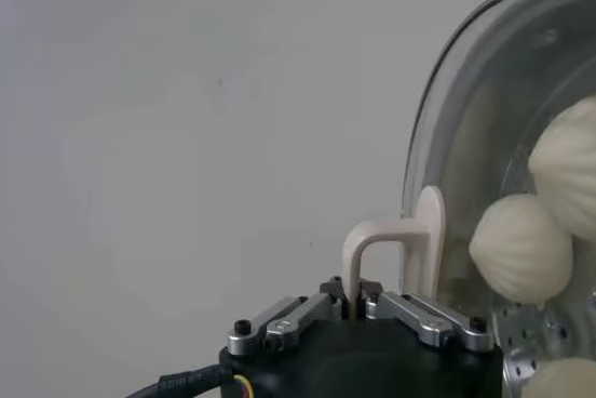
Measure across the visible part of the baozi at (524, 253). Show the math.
Physical span ≈ 7.3 cm
Edges: (486, 211), (558, 292)
Span in pixels = √((558 − 486)² + (292 − 211)²) = 108 px
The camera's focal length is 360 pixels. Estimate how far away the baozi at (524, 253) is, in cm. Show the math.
Depth = focal length × physical span ÷ span in pixels = 360 × 7.3 ÷ 108 = 24.3 cm
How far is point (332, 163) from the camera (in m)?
0.51
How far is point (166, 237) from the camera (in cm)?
52.6
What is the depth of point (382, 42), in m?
0.48
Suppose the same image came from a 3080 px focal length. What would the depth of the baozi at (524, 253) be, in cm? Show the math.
Depth = focal length × physical span ÷ span in pixels = 3080 × 7.3 ÷ 108 = 208.2 cm
